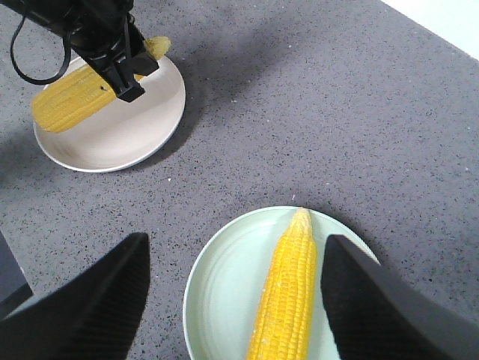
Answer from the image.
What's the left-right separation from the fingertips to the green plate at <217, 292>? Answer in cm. 1.9 to the left
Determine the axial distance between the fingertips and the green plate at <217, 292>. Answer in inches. 7.7
